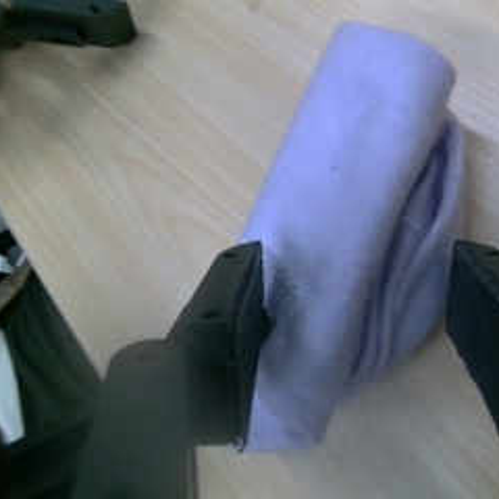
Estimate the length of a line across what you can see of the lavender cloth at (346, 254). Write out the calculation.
Actual size ≈ 9.4 cm
Edges: (308, 445), (391, 31)
Size in pixels = √((391 - 308)² + (445 - 31)²) = 422 px
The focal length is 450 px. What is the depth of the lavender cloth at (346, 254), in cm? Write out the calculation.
Distance = focal length · actual size / size in pixels = 450 · 9.4 / 422 = 10.0 cm
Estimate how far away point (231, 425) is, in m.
0.071
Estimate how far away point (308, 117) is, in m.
0.109
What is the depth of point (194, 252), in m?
0.161
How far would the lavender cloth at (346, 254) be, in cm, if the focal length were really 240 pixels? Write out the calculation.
Distance = focal length · actual size / size in pixels = 240 · 9.4 / 422 = 5.3 cm
